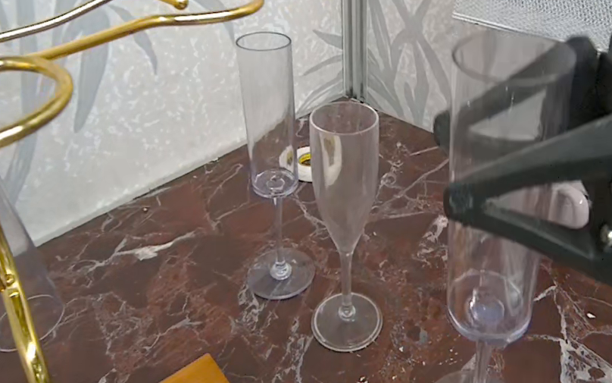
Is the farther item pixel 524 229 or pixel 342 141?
pixel 342 141

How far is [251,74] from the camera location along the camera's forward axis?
1.431 ft

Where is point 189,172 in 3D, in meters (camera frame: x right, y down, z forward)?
(-0.153, -0.028, 0.746)

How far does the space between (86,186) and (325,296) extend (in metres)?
0.35

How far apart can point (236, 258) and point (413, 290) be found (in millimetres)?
201

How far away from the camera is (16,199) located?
2.143ft

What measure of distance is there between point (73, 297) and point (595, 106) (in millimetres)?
528

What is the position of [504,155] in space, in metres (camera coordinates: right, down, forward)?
(0.077, -0.013, 0.185)

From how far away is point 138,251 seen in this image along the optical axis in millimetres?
623

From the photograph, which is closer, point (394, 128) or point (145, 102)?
point (145, 102)

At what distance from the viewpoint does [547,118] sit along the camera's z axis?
0.18 meters

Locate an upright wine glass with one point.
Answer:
(489, 293)

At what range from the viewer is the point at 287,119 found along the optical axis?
46.9 cm

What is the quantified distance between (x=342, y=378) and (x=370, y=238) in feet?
0.60

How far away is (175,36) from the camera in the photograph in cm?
71.3

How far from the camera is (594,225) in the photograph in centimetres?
18.4

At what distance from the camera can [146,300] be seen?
0.56 metres

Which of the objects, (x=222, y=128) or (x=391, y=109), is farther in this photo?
(x=391, y=109)
